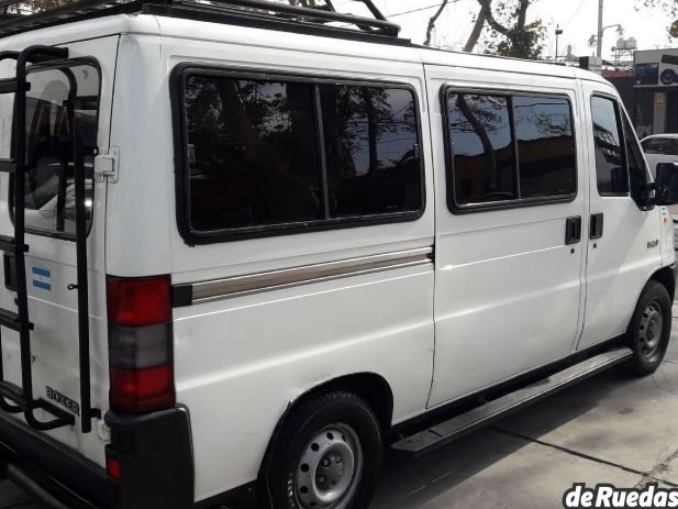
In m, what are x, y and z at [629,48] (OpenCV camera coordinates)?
(19.15, -13.56, 47.60)

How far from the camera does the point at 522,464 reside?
4339 millimetres

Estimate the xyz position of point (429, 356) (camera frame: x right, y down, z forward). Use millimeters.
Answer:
(465, 527, 3719)

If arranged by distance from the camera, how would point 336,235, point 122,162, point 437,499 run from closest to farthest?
point 122,162 → point 336,235 → point 437,499

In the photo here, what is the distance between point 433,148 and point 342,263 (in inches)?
34.3

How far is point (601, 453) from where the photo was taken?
448 centimetres

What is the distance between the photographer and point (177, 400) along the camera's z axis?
8.90 feet

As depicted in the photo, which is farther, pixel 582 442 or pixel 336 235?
pixel 582 442

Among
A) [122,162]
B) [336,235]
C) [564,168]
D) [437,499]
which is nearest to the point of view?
[122,162]

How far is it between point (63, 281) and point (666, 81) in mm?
29328

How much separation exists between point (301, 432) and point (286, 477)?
0.20m

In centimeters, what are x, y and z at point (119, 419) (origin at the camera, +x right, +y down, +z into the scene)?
(-80, 60, 264)

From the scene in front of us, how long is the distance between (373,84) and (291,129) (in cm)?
55

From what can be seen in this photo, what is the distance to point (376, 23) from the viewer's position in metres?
3.67

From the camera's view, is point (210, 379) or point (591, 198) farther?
point (591, 198)

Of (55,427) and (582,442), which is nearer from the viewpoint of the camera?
(55,427)

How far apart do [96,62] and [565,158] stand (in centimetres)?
306

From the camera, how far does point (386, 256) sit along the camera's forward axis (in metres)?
3.46

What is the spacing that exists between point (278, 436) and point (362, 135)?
1.42 meters

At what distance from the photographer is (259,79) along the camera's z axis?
2941 mm

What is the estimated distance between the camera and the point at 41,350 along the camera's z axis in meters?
3.10

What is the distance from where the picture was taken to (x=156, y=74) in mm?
2624

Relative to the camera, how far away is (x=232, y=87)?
2869 millimetres
